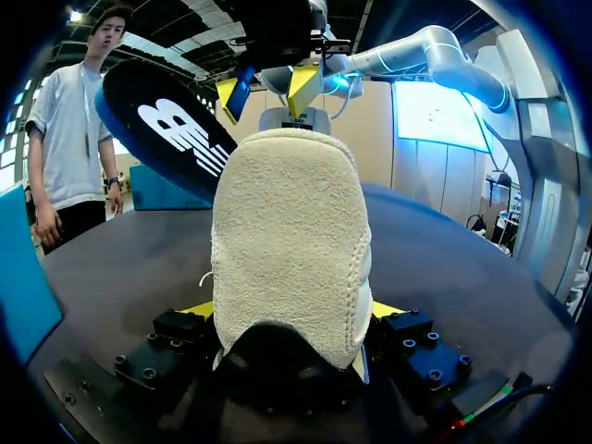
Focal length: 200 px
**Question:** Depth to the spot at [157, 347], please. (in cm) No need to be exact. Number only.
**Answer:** 5

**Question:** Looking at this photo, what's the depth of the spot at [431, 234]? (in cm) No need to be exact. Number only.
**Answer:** 31

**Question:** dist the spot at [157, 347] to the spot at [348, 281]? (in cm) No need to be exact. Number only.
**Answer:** 8

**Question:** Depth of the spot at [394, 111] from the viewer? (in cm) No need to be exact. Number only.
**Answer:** 171

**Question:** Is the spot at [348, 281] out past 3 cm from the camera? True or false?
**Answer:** True.

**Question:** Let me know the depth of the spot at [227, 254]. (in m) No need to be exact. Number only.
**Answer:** 0.07

